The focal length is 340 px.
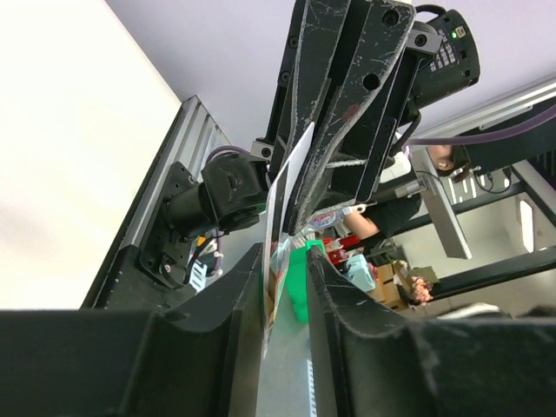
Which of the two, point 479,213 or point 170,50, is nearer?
point 170,50

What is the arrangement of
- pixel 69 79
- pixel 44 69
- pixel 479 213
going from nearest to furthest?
pixel 44 69
pixel 69 79
pixel 479 213

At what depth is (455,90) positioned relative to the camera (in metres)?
0.246

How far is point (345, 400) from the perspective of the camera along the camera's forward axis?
0.173 ft

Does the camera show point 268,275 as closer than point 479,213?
Yes

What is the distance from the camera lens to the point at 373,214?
1485 mm

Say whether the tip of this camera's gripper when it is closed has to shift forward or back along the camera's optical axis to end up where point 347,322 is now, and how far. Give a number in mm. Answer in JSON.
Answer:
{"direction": "back", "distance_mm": 81}

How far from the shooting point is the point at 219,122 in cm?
72.4

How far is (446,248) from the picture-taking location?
0.969 meters

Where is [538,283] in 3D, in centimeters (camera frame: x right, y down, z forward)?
(274.4, 80.0, 359.9)

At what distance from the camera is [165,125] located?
53.9 centimetres

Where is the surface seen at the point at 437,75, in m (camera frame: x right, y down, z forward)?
(0.108, -0.094, 0.235)

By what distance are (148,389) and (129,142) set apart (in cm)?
46.8

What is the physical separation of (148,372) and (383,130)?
17.7 cm

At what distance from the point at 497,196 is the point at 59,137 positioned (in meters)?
5.337

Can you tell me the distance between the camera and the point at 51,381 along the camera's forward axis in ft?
0.099

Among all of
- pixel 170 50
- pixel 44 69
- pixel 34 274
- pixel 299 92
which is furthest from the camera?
pixel 170 50

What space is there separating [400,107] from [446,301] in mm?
4243

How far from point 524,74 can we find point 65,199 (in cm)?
79.8

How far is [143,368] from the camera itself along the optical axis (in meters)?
0.031

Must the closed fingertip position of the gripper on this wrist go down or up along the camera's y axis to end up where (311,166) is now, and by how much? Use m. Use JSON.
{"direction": "up", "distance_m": 0.036}

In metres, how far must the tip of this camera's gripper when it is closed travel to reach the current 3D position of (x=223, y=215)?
0.247

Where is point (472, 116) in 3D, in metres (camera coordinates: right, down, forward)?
(0.392, -0.190, 0.694)

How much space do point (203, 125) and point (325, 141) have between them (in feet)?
1.850

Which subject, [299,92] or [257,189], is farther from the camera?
[257,189]

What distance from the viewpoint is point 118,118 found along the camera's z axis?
1.449ft

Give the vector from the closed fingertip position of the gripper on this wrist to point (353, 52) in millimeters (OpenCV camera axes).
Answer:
(32, -92, 9)
